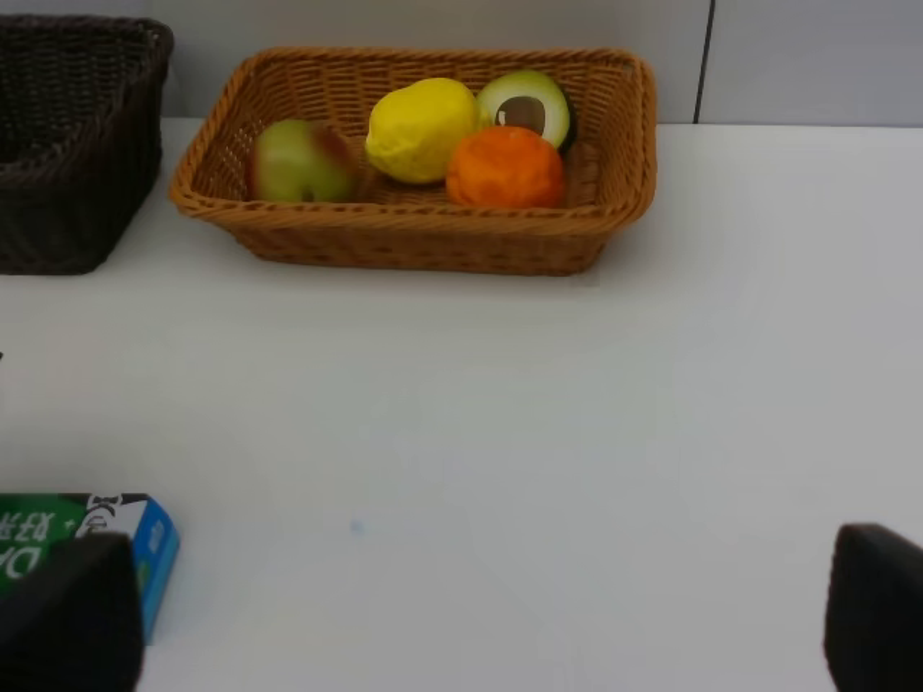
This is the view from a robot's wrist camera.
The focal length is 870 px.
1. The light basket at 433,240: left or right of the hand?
Left, judging by the image.
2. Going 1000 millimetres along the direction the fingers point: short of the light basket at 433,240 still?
no
